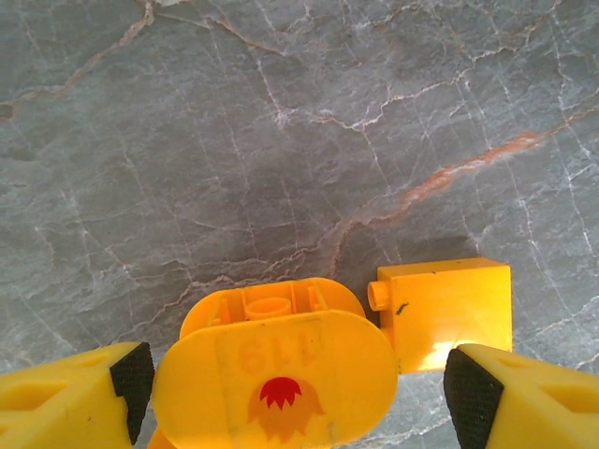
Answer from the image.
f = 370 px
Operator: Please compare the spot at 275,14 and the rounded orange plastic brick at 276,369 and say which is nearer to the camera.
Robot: rounded orange plastic brick at 276,369
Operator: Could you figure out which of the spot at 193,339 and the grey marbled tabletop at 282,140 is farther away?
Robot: grey marbled tabletop at 282,140
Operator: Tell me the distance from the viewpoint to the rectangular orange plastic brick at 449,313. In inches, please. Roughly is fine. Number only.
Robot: 4
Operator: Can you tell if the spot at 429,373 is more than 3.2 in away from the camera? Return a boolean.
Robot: True
